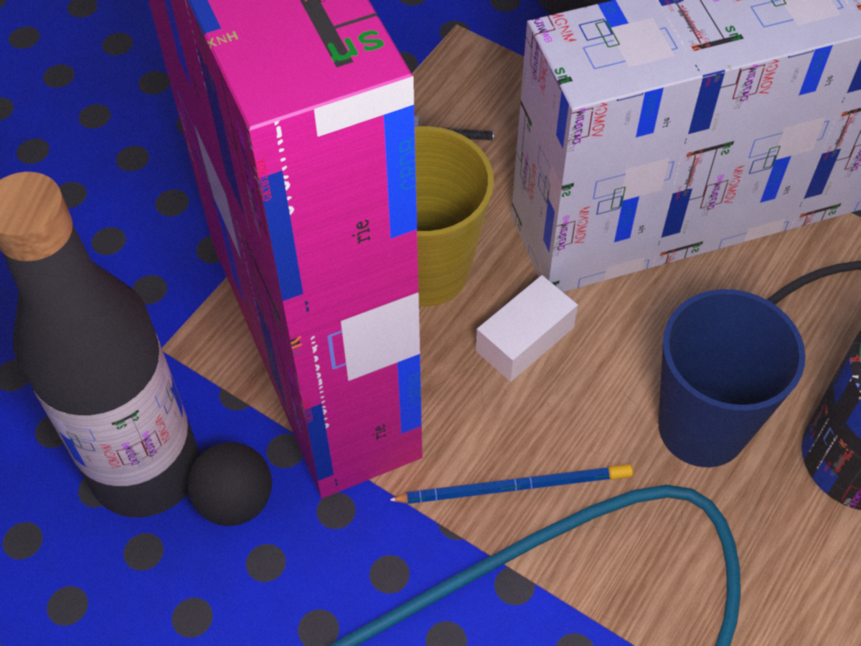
From where the picture was taken, the pencil seen at (516,484) is about 65 centimeters away.
The distance from the camera to the bottle seen at (92,357) is 52 centimeters.
Along the camera's viewing axis, the spot at (829,645) is 61 centimeters out.
